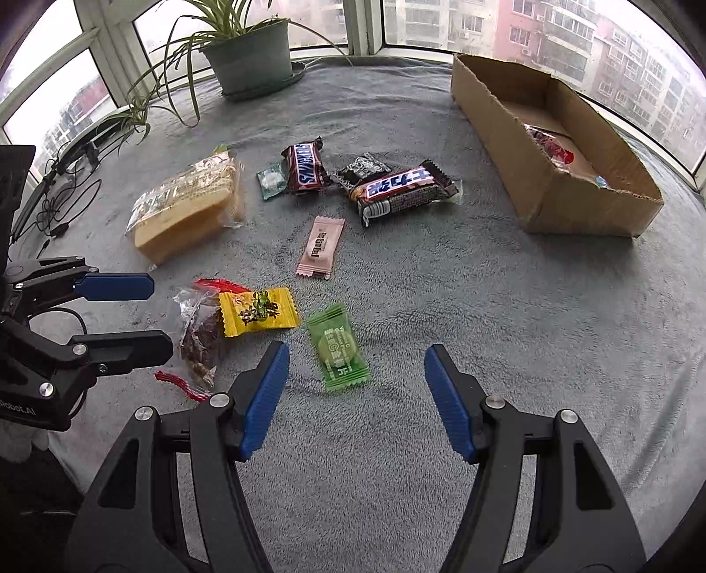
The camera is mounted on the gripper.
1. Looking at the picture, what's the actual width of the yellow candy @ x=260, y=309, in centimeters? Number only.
2.3
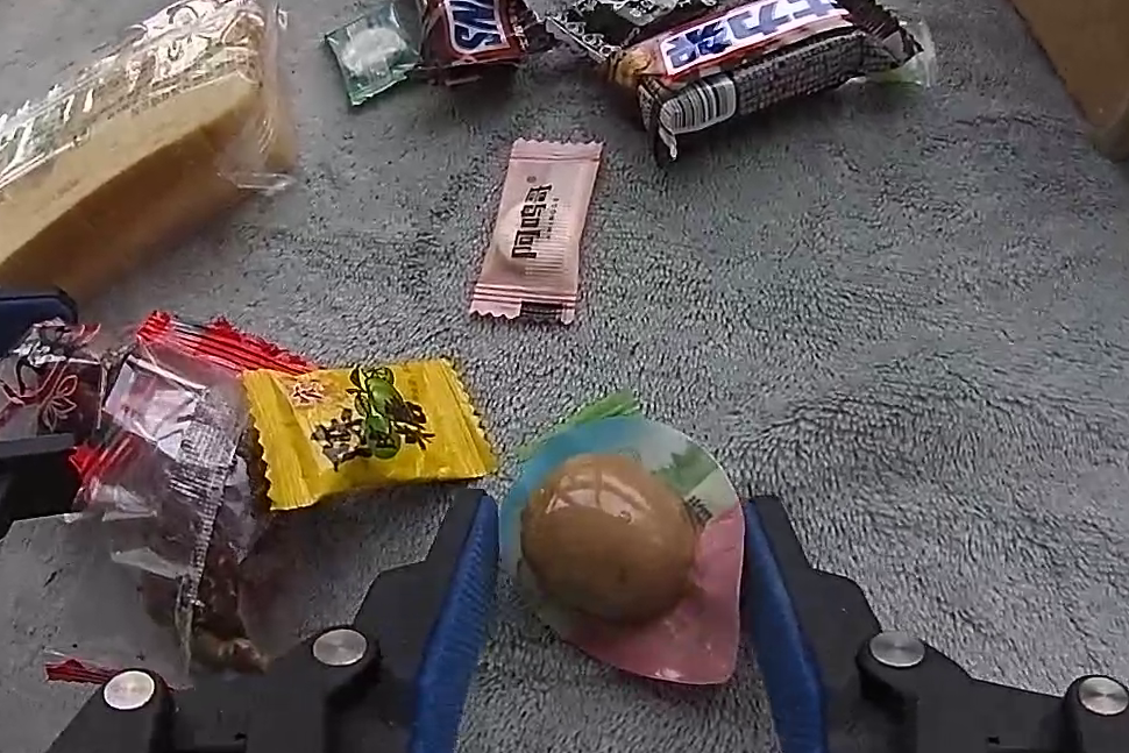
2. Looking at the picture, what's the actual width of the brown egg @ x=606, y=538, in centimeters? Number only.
2.8
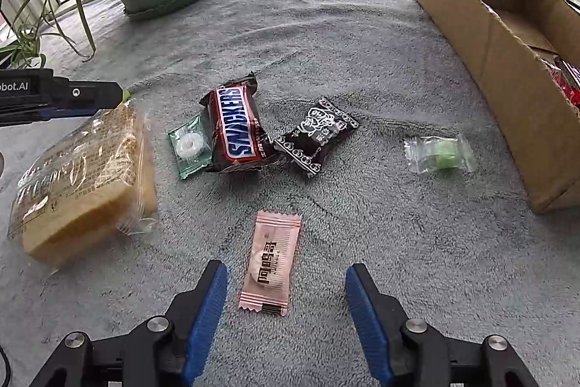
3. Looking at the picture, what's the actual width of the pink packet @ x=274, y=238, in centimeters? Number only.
1.9
